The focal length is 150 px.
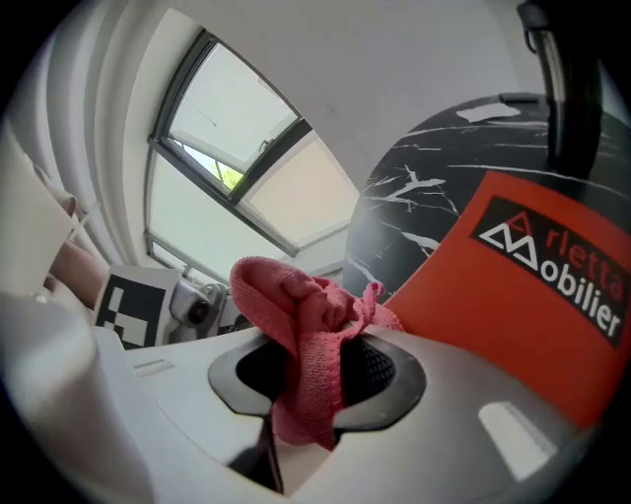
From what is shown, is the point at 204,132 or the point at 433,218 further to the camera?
the point at 204,132

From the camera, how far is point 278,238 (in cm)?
144.4

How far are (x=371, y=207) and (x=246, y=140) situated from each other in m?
1.301

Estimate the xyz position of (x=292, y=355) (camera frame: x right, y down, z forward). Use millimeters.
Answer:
(-14, 62, 74)

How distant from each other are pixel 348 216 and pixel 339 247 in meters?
0.280

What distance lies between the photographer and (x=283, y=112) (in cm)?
84.5

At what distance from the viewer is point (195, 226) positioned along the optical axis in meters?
1.344

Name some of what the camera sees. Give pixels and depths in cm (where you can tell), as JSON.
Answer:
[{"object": "table", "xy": [415, 207], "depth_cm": 17.1}, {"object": "book", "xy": [512, 294]}, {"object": "cloth", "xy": [295, 305], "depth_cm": 8.7}]

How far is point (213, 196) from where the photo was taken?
107.0 centimetres

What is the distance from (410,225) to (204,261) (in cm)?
231.2

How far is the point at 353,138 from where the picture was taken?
1.671 ft

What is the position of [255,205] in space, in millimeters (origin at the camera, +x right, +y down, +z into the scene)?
(-536, -386, 1244)

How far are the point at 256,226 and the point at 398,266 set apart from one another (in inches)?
52.62

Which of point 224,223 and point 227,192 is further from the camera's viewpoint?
point 224,223

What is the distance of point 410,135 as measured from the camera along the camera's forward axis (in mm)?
273

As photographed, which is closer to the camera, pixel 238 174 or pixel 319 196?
pixel 319 196

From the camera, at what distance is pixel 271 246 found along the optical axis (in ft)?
5.108

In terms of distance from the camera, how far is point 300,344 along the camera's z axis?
0.077 meters
